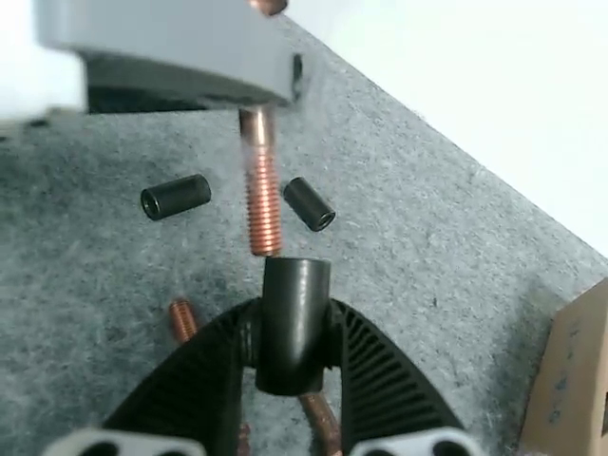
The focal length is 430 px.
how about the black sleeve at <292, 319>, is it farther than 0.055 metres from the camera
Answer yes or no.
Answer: yes
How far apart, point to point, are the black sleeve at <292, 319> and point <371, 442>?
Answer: 0.05 metres
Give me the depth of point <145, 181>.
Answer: 0.25 metres
